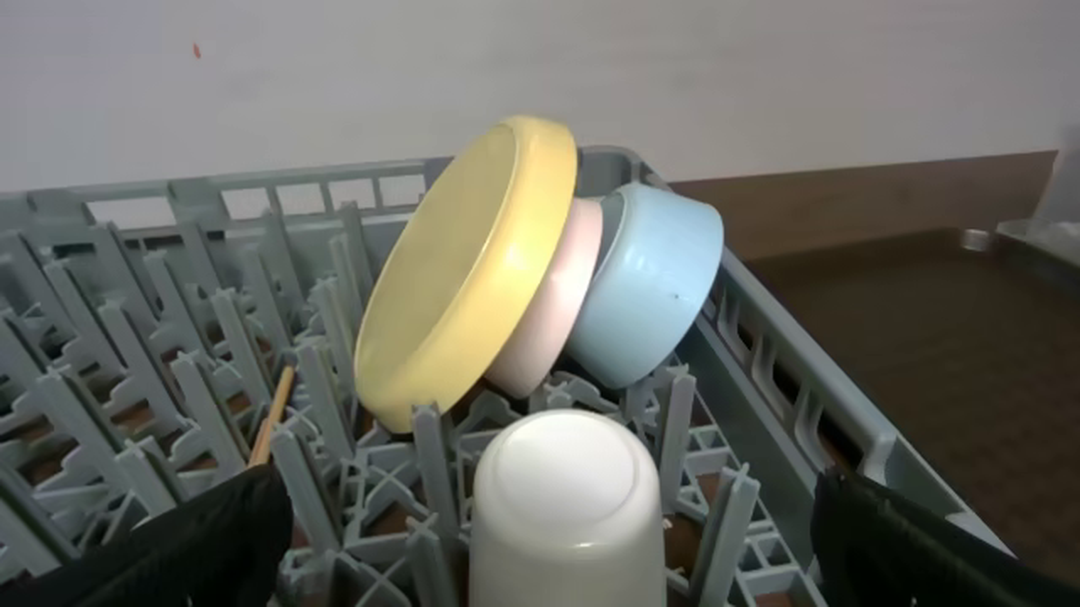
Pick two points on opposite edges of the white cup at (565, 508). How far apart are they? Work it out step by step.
Real span ≈ 5.6 cm
Edge pixels: (473, 508), (660, 508)
Span in the image = 660 − 473 = 187 px
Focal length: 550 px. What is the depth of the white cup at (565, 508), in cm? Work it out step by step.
Distance = focal length × real span / span in the image = 550 × 5.6 / 187 = 16.5 cm
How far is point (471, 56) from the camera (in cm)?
53.2
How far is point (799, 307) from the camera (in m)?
0.417
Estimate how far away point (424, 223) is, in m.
0.323
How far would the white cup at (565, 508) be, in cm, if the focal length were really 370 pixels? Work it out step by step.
Distance = focal length × real span / span in the image = 370 × 5.6 / 187 = 11.1 cm
